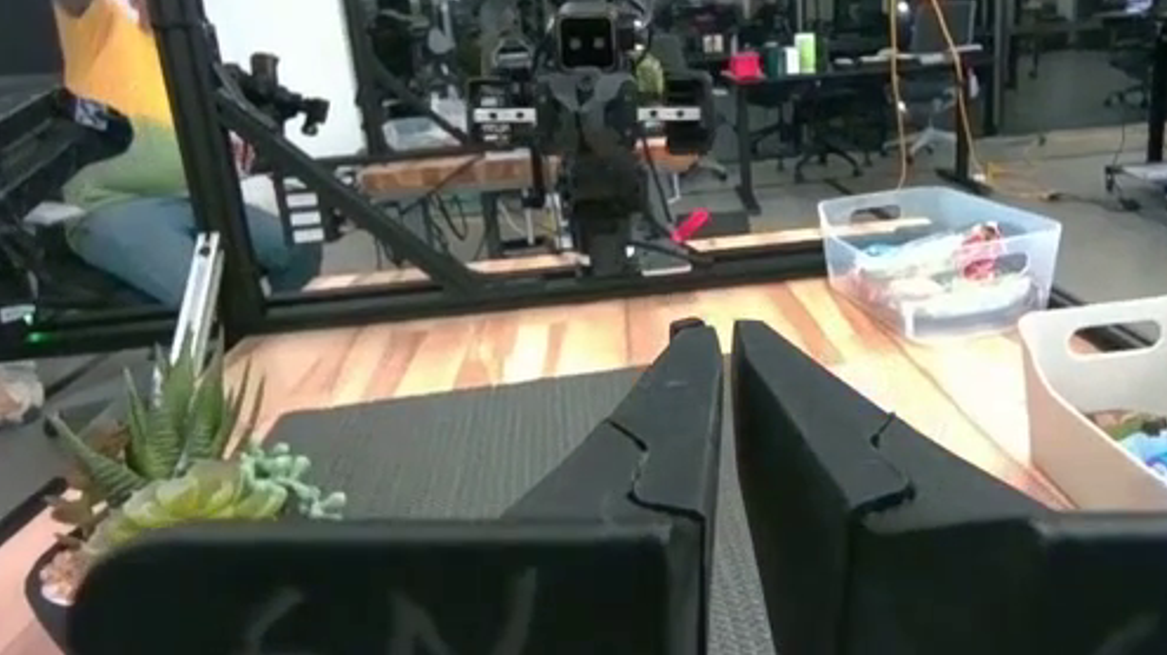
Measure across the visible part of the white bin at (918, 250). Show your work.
Physical size ≈ 20.0 cm
Edge pixels: (828, 273), (1057, 248)
Size in pixels = √((1057 - 828)² + (273 - 248)²) = 230 px
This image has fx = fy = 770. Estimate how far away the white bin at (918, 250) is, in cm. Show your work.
Depth = focal length · physical size / size in pixels = 770 · 20.0 / 230 = 67.0 cm
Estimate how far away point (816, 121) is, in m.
5.209
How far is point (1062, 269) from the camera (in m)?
3.257
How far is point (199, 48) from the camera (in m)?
0.682
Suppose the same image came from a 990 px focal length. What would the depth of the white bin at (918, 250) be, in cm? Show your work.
Depth = focal length · physical size / size in pixels = 990 · 20.0 / 230 = 86.1 cm
